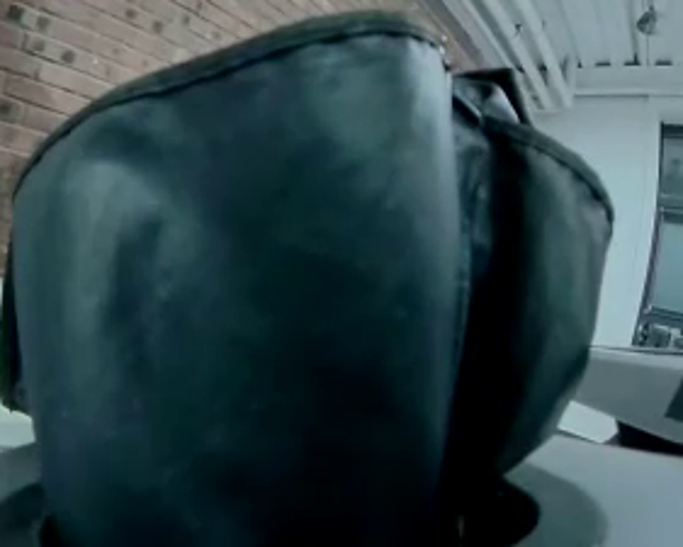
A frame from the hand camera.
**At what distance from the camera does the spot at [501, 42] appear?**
208 centimetres

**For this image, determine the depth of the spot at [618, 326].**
243 centimetres

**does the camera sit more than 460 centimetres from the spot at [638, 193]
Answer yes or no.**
No

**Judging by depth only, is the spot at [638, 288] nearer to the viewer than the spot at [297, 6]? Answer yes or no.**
No

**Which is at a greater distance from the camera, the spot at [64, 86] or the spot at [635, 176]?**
The spot at [635, 176]

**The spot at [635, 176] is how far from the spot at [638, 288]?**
86 centimetres

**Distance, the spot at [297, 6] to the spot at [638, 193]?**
280 centimetres

